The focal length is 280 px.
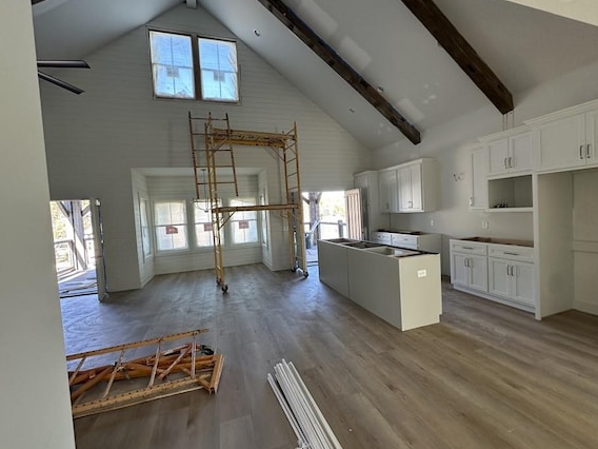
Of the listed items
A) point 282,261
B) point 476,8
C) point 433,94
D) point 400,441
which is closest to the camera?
point 400,441

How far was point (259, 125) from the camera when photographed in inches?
271

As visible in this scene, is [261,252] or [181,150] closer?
[181,150]

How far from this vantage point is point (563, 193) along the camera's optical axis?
3.60 meters

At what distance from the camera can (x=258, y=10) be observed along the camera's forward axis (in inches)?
213

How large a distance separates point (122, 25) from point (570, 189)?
812 centimetres

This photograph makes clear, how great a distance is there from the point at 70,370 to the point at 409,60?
20.2 feet

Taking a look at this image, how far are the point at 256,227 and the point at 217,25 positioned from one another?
5.05m

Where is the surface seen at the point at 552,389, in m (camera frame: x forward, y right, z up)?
(2.24, 2.06, -1.34)

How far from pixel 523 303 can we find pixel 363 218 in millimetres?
4168

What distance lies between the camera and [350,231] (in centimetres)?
785

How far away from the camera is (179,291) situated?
577 centimetres

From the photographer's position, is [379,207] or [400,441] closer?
[400,441]

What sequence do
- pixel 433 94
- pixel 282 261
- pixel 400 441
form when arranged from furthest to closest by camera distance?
pixel 282 261 > pixel 433 94 > pixel 400 441

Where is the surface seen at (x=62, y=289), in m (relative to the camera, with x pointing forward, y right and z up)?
(6.32, -5.19, -1.43)

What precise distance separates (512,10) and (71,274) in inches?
420

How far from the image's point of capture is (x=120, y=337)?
3.72 meters

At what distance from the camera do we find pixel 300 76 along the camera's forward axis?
21.6ft

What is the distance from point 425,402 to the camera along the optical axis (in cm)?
219

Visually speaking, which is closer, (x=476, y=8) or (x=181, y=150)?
(x=476, y=8)

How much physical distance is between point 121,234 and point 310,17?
558cm

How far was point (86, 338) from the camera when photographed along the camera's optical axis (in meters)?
3.76

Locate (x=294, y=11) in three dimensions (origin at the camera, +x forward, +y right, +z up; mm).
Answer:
(5012, -77, 3814)
